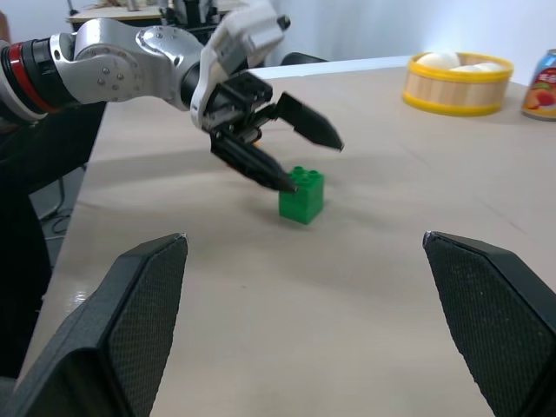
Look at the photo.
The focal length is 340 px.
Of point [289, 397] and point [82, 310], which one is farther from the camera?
Point [289, 397]

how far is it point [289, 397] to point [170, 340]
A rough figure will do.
12 centimeters

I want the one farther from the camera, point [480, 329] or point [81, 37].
Point [81, 37]

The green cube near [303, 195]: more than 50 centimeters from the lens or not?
No

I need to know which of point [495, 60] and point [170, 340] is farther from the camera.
Point [495, 60]

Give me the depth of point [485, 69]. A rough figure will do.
50 centimeters

